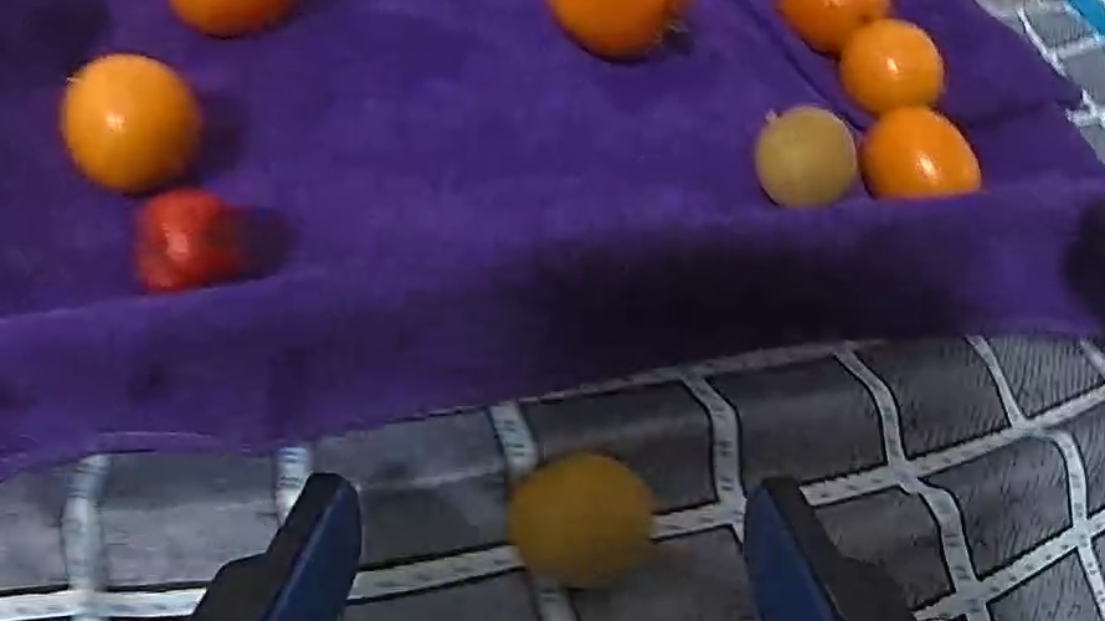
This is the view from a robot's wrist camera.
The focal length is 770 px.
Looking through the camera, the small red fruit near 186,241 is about 13.8 cm away.
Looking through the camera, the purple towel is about 17.5 cm away.
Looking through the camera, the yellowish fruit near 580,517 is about 12.5 cm away.
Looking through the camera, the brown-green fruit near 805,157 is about 18.5 cm away.
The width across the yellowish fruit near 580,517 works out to 2.6 cm.
